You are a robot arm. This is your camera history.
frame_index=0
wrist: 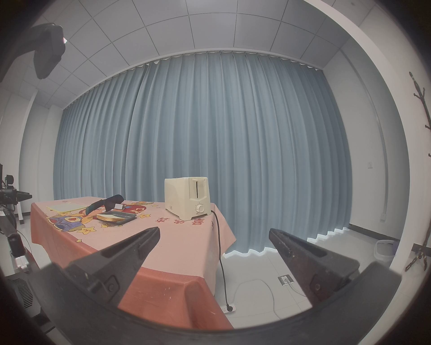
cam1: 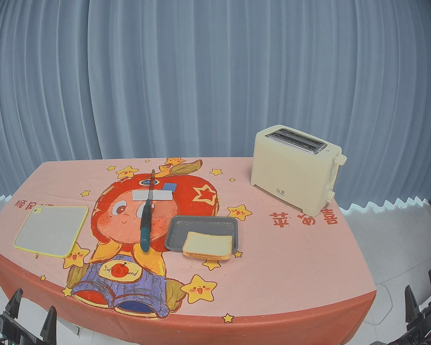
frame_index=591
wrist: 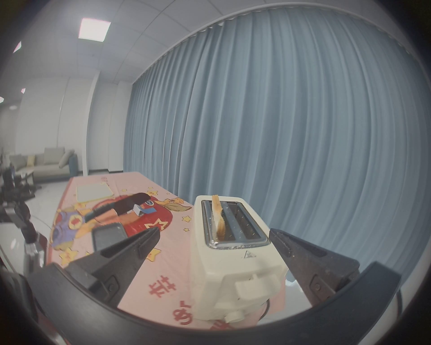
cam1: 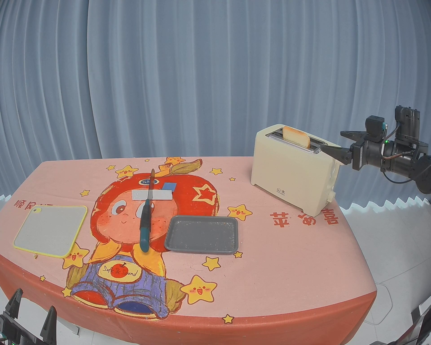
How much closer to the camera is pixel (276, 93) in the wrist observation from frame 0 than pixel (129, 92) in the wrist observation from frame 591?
58.7 in
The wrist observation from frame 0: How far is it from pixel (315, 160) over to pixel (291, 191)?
about 17.2 in
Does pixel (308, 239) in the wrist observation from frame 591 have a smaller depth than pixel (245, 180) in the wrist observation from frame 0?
yes
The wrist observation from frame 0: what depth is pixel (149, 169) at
about 46.9 in
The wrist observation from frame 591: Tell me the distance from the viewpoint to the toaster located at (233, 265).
about 4.2 in
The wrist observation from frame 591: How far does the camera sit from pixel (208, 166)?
about 41.9 in
